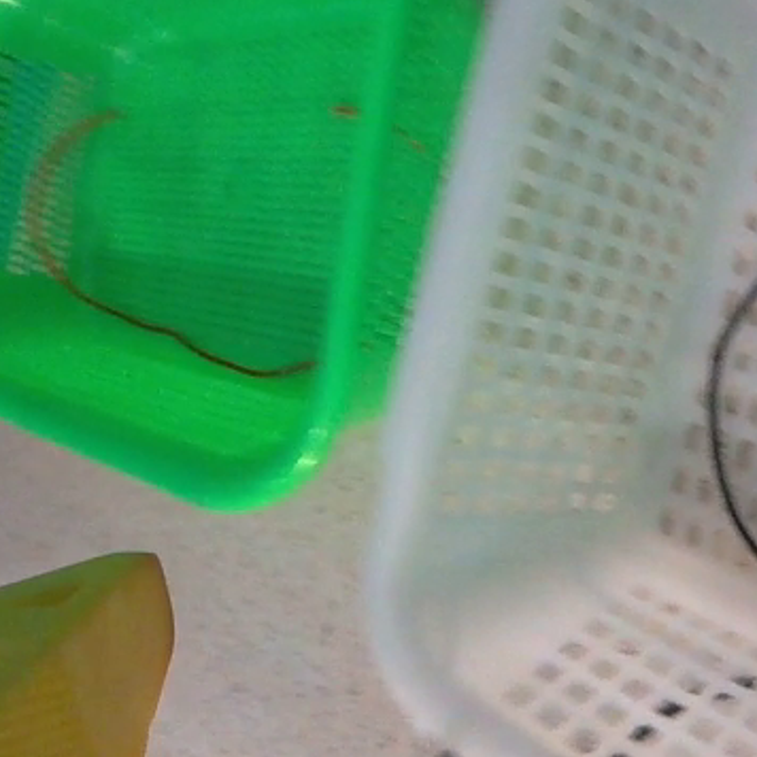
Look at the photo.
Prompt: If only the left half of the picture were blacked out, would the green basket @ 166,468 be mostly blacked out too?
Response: yes

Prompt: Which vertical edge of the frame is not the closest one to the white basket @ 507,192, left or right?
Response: left

